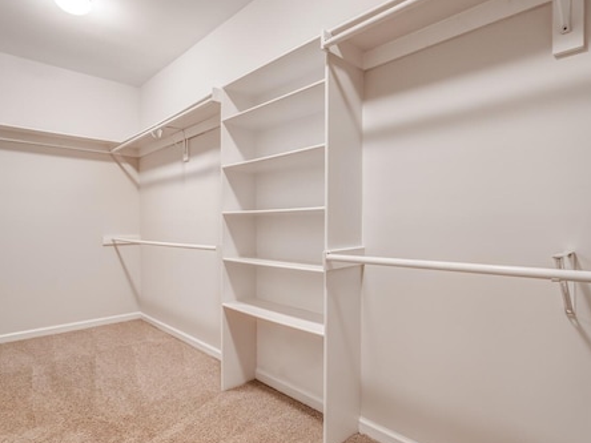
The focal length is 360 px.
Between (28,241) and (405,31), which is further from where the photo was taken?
(28,241)

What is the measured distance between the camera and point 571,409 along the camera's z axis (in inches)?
48.5

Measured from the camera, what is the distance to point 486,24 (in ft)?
4.74

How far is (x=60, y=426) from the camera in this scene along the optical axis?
74.8 inches

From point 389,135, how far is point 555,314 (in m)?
1.02

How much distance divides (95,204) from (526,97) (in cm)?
389

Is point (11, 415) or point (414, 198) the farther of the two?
point (11, 415)

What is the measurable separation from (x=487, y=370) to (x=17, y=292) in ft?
12.8

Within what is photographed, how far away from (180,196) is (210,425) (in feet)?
6.84

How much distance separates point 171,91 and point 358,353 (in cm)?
298

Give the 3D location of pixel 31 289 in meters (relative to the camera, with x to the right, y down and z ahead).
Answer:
(-2.55, 0.66, 3.38)

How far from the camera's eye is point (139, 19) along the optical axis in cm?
275

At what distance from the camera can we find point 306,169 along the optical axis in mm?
2198

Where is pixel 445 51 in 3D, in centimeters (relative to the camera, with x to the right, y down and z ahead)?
(65, -74, 159)

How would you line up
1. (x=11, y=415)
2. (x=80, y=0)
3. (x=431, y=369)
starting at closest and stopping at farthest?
(x=431, y=369), (x=11, y=415), (x=80, y=0)

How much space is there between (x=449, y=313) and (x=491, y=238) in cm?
37

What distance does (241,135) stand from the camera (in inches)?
95.8

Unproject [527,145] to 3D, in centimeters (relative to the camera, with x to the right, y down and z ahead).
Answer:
(87, -28, 136)

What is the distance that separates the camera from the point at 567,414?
1241 millimetres

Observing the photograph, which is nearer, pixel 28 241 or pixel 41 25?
pixel 41 25

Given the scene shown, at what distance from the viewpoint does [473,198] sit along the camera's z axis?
1.49 metres

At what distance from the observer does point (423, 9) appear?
1469 mm

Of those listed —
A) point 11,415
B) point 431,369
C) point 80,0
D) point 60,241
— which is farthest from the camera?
point 60,241
